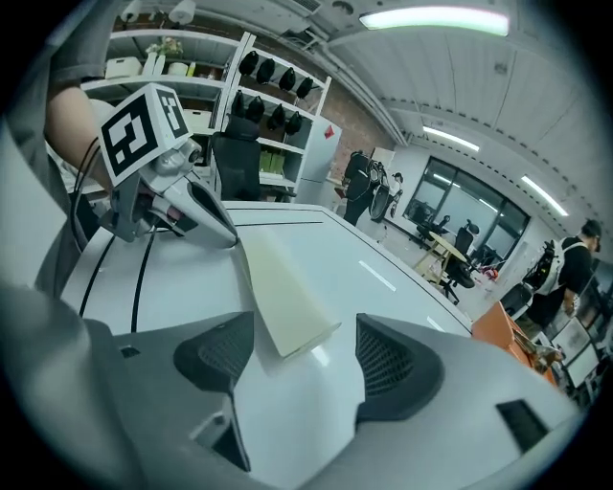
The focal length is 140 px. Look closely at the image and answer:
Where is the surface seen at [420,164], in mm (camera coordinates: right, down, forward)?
(3544, -2476, 3417)

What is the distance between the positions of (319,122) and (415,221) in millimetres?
4191

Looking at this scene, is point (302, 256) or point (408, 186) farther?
point (408, 186)

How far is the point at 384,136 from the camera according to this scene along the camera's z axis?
3.169m

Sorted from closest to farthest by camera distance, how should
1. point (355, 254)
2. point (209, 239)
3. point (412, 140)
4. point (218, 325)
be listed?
point (218, 325) → point (209, 239) → point (355, 254) → point (412, 140)

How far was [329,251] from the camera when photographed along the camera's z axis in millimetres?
273

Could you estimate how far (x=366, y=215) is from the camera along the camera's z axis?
12.413 feet

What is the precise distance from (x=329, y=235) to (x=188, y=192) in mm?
271

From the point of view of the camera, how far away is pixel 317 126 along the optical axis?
1.486 meters

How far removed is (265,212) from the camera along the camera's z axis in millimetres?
331

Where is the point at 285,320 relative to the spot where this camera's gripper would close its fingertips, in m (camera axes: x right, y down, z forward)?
(-0.010, 0.011, 0.006)

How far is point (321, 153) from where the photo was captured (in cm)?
177.1

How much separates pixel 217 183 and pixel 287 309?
5.043 feet

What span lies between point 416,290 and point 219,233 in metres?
0.349

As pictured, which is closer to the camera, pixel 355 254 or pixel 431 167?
pixel 355 254

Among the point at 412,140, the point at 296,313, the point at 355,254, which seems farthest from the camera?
the point at 412,140

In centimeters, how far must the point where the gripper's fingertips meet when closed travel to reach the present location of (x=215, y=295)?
9.3

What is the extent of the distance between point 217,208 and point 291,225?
0.168 m

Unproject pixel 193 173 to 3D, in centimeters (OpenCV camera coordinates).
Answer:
(-15.1, -9.6, 15.5)

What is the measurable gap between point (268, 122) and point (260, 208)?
4.569 feet

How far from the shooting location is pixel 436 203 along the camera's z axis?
11.127ft

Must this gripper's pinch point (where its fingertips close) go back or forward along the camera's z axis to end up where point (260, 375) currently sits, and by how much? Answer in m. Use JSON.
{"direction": "back", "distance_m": 0.019}

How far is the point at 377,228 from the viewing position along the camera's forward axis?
3.611 metres

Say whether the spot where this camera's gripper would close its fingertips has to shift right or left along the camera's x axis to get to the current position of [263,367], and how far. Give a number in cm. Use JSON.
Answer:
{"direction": "left", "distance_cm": 2.7}

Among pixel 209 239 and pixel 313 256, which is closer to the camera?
pixel 209 239

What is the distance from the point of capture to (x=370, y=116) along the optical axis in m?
2.524

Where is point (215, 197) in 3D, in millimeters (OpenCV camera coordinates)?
(-126, -65, 177)
